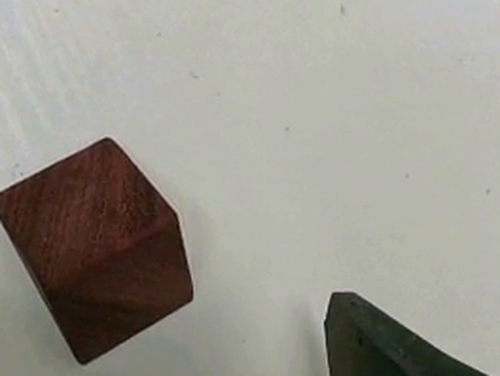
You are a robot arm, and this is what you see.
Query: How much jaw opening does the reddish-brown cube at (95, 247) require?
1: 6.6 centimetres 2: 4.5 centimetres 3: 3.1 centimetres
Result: 3
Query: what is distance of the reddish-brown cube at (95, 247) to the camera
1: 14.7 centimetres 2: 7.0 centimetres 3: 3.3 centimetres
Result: 1
